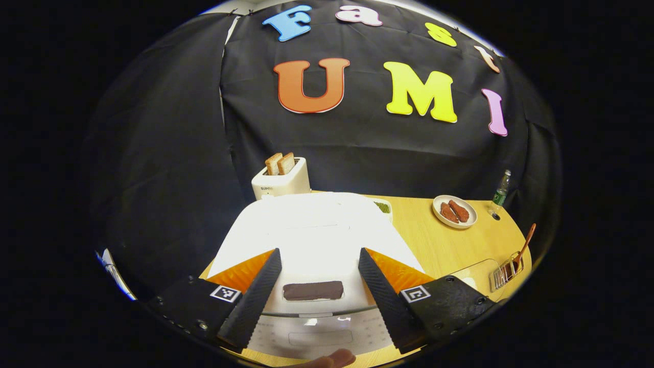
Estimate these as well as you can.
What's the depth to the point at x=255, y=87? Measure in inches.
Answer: around 20.9 inches
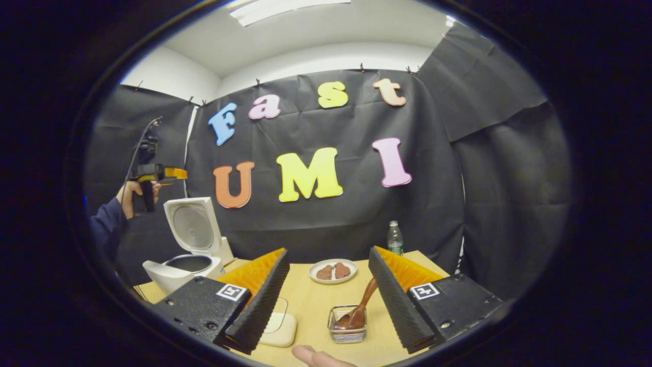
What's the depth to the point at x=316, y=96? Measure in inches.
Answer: around 35.3 inches
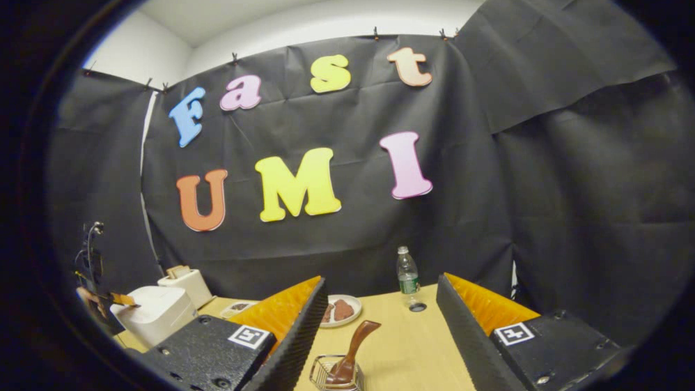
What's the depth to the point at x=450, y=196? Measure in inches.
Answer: around 33.3 inches
